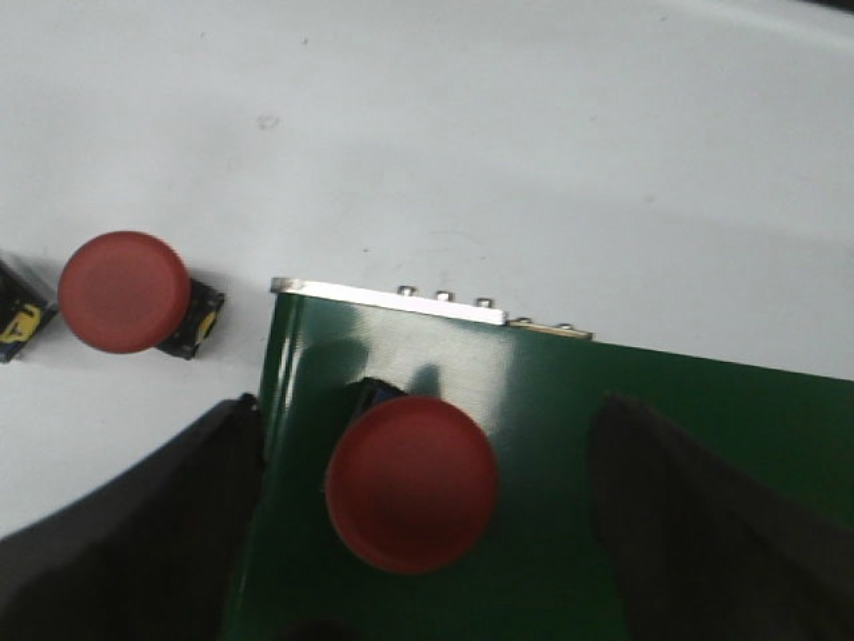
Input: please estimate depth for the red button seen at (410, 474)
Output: Around 0.158 metres
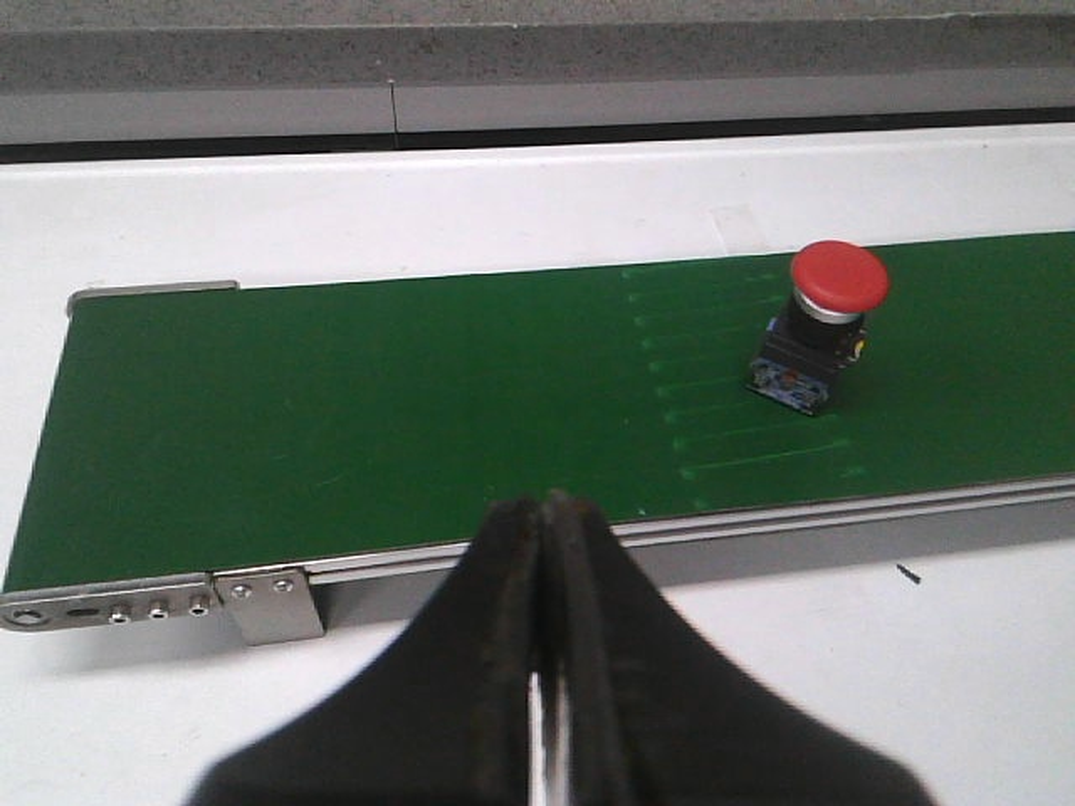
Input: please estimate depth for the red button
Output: Around 0.332 metres
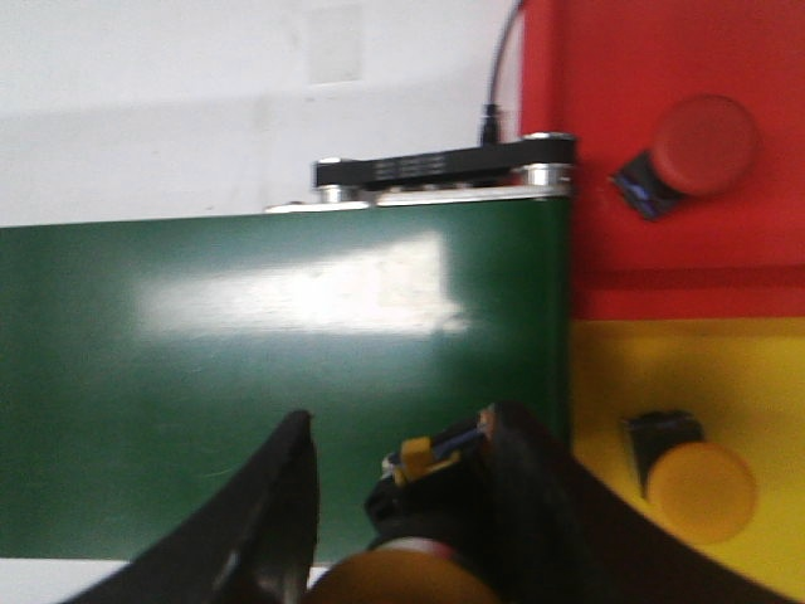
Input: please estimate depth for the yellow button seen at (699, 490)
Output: Around 0.227 metres
